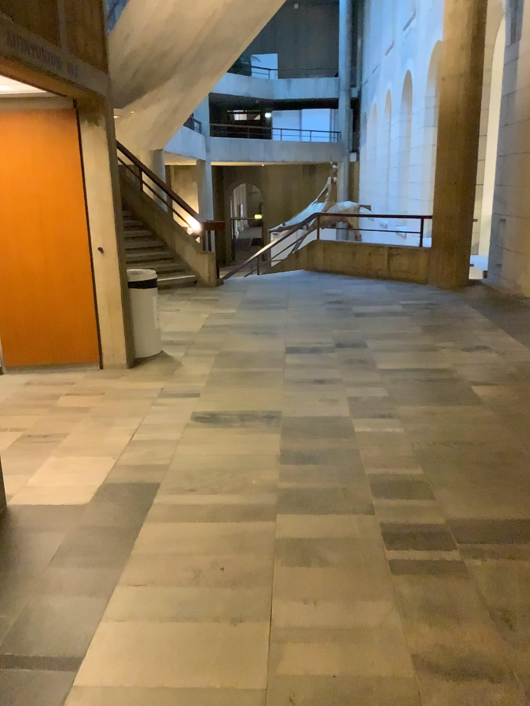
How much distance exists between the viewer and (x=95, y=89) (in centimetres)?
422

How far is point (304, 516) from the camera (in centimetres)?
286

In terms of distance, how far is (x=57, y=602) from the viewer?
7.51ft

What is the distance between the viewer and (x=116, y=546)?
2.65m

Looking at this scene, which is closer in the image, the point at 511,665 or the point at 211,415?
the point at 511,665

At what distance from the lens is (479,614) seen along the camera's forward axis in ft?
7.17

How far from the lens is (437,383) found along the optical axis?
4650 mm

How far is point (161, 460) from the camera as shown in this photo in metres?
3.47

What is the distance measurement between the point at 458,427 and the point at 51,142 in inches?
141

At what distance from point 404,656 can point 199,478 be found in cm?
151

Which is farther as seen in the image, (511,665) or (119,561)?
(119,561)

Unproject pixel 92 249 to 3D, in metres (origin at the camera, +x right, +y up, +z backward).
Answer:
(-1.34, 0.81, -4.93)

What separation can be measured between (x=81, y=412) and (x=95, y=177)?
6.12ft

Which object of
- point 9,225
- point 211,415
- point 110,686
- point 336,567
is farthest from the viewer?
point 9,225

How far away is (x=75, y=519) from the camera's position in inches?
113

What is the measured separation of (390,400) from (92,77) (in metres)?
2.94

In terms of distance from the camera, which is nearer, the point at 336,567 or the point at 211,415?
the point at 336,567

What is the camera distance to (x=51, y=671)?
1980mm

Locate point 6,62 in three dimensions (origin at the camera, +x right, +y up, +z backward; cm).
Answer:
(-137, 155, -335)

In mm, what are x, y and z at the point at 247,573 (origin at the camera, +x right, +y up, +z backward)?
(-67, -854, -2450)

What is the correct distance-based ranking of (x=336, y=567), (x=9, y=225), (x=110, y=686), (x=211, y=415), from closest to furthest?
(x=110, y=686), (x=336, y=567), (x=211, y=415), (x=9, y=225)

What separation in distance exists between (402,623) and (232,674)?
605 millimetres

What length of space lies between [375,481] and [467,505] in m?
0.46
